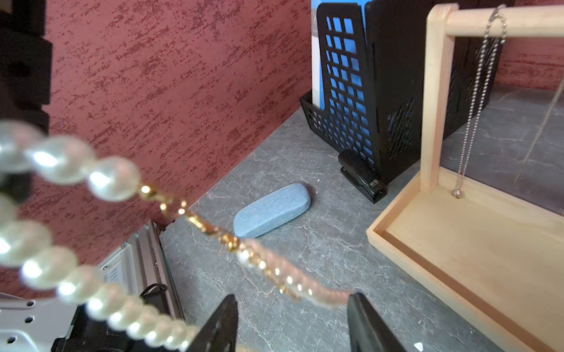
Q1. Of the spot at pixel 455,79 and the spot at pixel 400,91, which is a longer way from the camera?
A1. Looks like the spot at pixel 455,79.

Q2. How far away does the spot at pixel 303,230 sit from the point where this was shot (cm)?
A2. About 40.7cm.

Q3. depth from camera for the spot at pixel 392,281
(Unit: cm)
A3. Depth: 30.2cm.

Q4. The spot at pixel 413,217 — depth (cm)?
A4. 34.0cm, roughly.

